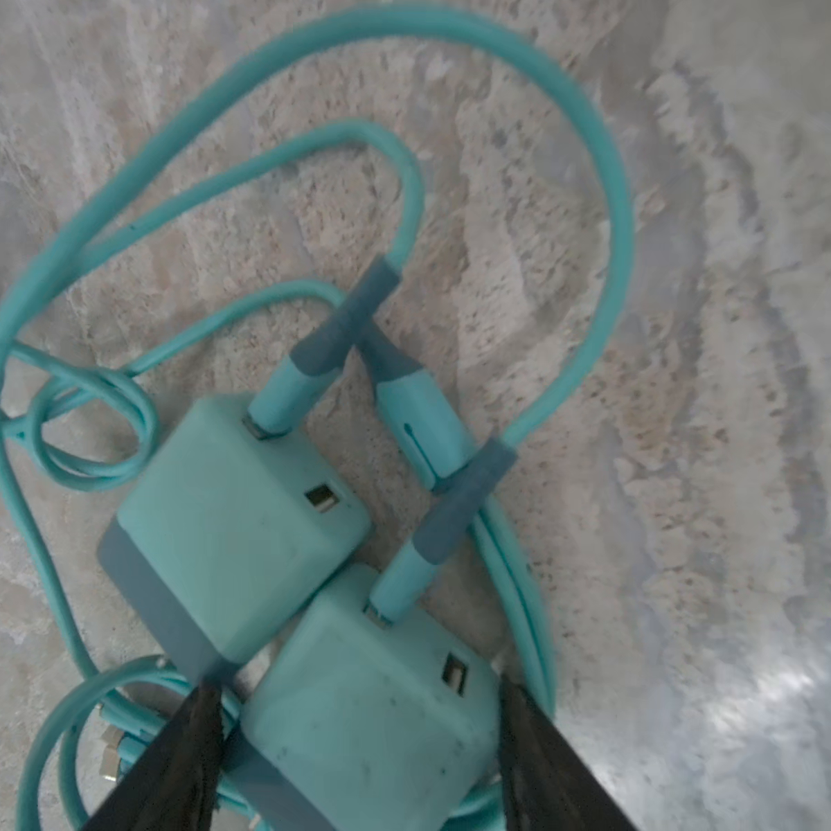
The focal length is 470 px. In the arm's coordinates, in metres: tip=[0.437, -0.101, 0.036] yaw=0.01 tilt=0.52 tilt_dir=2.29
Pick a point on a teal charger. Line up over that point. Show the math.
Teal charger: at (365, 711)
Going straight down, the gripper lands at: (351, 715)
Error right in the picture ~ 0.007 m
Error up in the picture ~ 0.009 m
Picture right, in the arm's axes = (cos(yaw), sin(yaw)) = (cos(0.01), sin(0.01)) = (1.000, 0.010)
Picture up, in the arm's axes = (-sin(yaw), cos(yaw)) = (-0.010, 1.000)
Move = error right * picture right + error up * picture up = 0.007 * (1.000, 0.010) + 0.009 * (-0.010, 1.000) = (0.007, 0.009) m
Target = tip + move = (0.437, -0.101) + (0.007, 0.009) = (0.444, -0.092) m
Distance to move = sqrt(0.007**2 + 0.009**2) = 0.011 m
Already lined up (within 0.02 m)? 0.011 < 0.02, so yes
